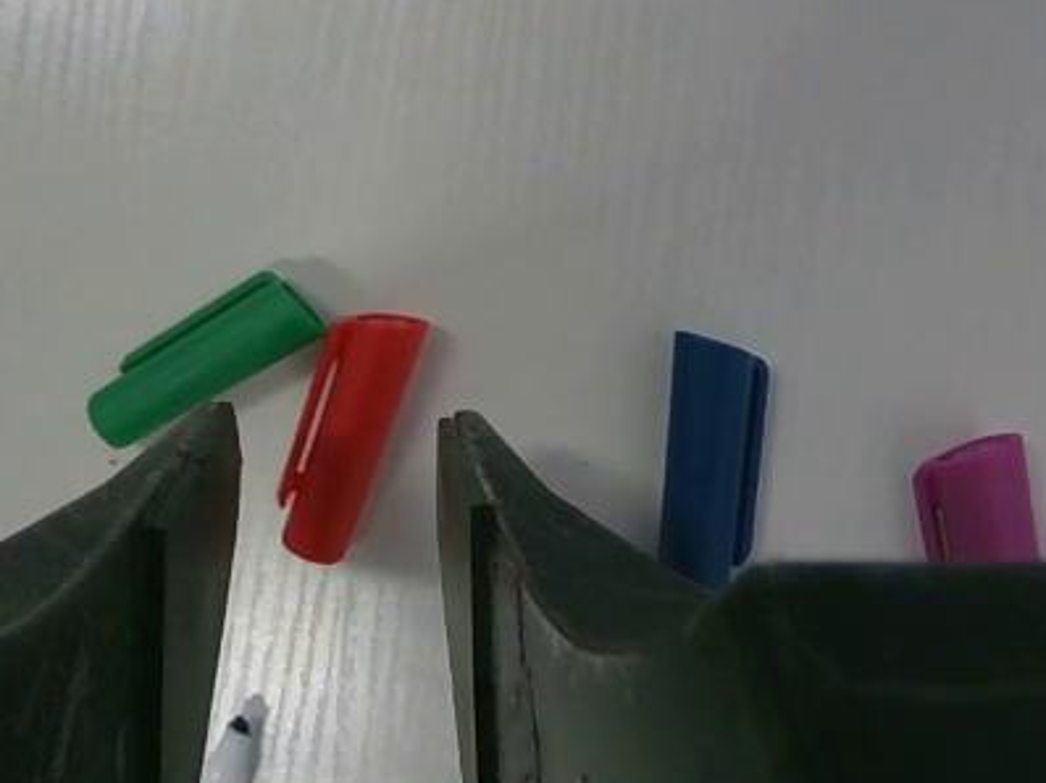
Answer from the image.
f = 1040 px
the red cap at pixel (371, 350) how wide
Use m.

0.014

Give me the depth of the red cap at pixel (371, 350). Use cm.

16.0

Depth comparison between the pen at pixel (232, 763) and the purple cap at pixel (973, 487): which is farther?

pen

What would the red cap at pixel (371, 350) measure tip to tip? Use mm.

40

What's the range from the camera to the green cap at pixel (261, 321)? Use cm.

16.4

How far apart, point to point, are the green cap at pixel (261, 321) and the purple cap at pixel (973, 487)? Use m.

0.107

